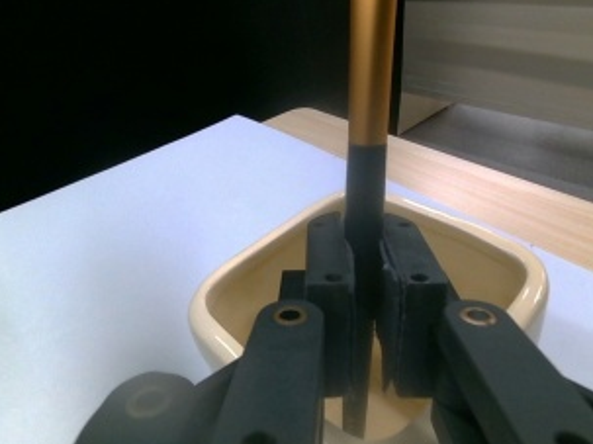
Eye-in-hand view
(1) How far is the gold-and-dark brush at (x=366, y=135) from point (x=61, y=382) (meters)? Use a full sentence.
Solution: The 3D distance between the gold-and-dark brush at (x=366, y=135) and point (x=61, y=382) comes to 0.246 metres.
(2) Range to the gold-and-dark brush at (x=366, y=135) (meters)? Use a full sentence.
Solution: Looking through the camera, the gold-and-dark brush at (x=366, y=135) is about 0.085 metres away.
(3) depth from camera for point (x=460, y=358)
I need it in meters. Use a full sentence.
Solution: From where the picture was taken, point (x=460, y=358) is about 0.061 metres away.
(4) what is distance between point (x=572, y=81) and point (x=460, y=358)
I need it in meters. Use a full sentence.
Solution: As the crow flies, point (x=572, y=81) to point (x=460, y=358) is 1.396 metres.
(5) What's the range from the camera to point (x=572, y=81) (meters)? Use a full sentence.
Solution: Measured from the camera, point (x=572, y=81) is 1.154 metres away.
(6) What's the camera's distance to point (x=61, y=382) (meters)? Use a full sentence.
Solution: The distance from the camera to point (x=61, y=382) comes out to 0.249 metres.
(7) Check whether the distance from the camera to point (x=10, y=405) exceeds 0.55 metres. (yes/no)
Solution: no
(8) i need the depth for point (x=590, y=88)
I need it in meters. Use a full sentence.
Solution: From where the picture was taken, point (x=590, y=88) is about 1.131 metres away.
